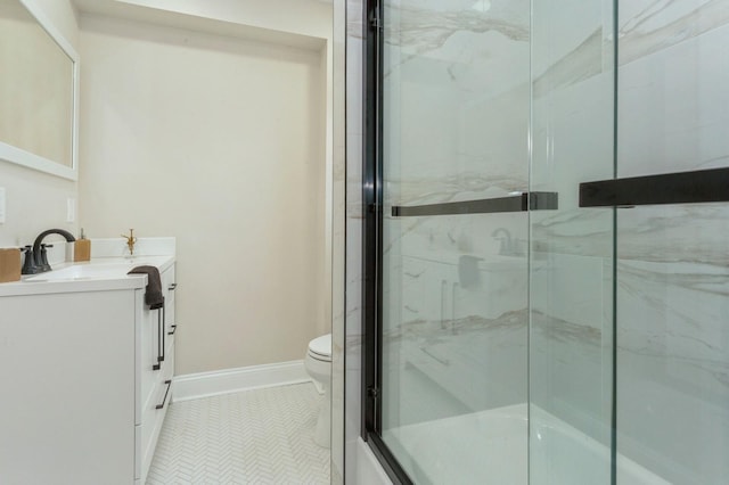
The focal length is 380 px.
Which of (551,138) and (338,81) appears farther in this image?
(338,81)

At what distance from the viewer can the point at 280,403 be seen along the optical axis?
2387 millimetres

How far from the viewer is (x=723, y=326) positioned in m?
0.80

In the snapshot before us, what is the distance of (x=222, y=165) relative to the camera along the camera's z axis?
8.34 feet

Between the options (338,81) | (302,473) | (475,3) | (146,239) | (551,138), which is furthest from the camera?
(146,239)

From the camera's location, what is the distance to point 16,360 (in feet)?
4.25

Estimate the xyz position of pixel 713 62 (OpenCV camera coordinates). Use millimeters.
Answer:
(735, -380, 792)

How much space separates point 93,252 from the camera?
2240mm

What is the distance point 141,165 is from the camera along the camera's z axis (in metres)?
2.37

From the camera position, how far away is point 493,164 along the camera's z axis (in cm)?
102

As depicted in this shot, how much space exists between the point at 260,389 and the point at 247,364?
0.19 m

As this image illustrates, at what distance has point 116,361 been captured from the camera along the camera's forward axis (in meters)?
1.40

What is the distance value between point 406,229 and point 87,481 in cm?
148

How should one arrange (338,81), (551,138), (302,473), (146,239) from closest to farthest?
(551,138), (338,81), (302,473), (146,239)

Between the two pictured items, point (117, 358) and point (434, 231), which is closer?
point (434, 231)

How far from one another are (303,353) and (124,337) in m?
1.50

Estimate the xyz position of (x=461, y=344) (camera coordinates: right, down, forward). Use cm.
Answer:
(29, 31, 113)

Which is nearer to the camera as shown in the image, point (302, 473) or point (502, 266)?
point (502, 266)

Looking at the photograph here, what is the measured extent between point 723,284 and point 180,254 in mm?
2570

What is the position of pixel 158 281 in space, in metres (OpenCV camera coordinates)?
(-0.85, 0.16, 1.56)

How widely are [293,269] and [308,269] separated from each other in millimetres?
109

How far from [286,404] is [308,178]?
1.54m

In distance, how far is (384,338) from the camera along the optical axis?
1279mm
